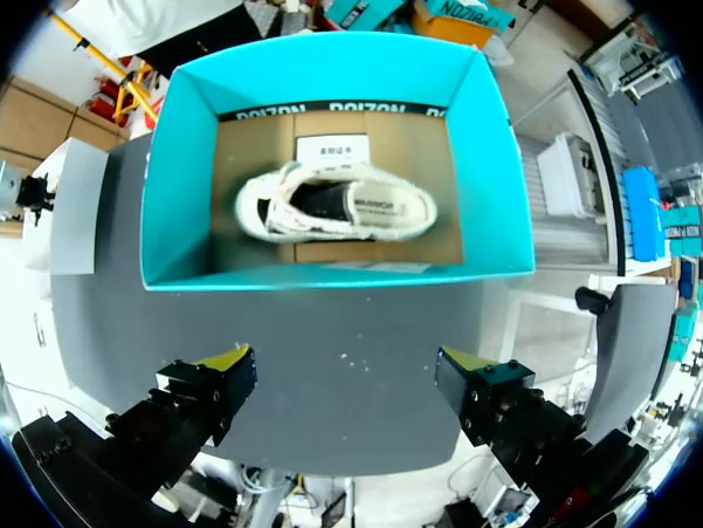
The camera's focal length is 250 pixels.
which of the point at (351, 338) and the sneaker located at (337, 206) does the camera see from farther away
The point at (351, 338) sits farther back.
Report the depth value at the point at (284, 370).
Its depth is about 0.347 metres.
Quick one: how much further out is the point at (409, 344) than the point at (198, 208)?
Around 0.053 metres, I think.
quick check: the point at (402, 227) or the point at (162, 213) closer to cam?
It looks like the point at (162, 213) is nearer.
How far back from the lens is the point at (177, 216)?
Roughly 0.248 metres from the viewpoint.
